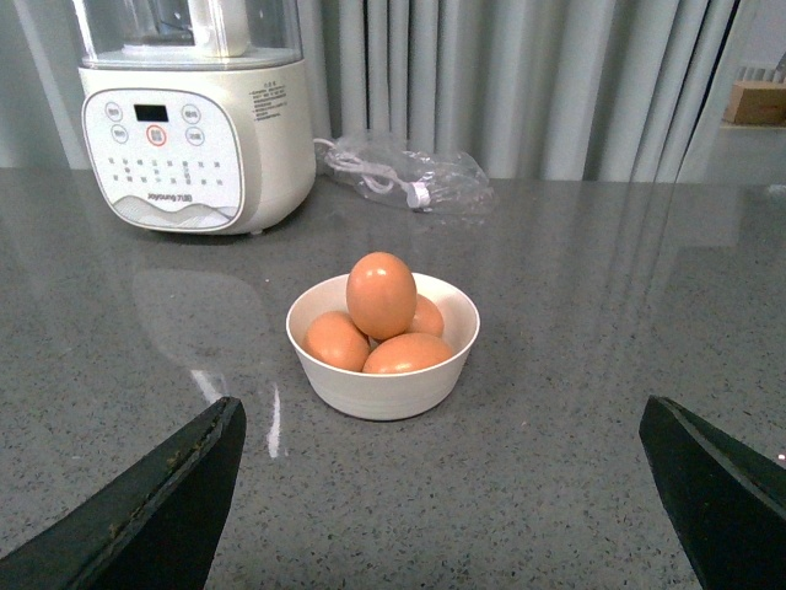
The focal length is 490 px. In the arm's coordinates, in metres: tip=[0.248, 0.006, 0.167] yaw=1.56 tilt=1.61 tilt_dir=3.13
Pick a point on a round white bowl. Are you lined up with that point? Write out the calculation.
Round white bowl: at (383, 384)
Spot straight below the gripper: below the image
Error right in the image: about -0.015 m
Error up in the image: about 0.135 m
Image right, in the arm's axes = (cos(yaw), sin(yaw)) = (cos(1.56), sin(1.56)) = (0.011, 1.000)
Image up, in the arm's axes = (-sin(yaw), cos(yaw)) = (-1.000, 0.011)
Move = error right * image right + error up * image up = -0.015 * (0.011, 1.000) + 0.135 * (-1.000, 0.011) = (-0.135, -0.014) m
Goal = tip + move = (0.248, 0.006) + (-0.135, -0.014) = (0.113, -0.008) m
Length of the move = sqrt((-0.135)^2 + (-0.014)^2) = 0.136 m
Lined up (within 0.02 m)? 0.136 >= 0.02, so no
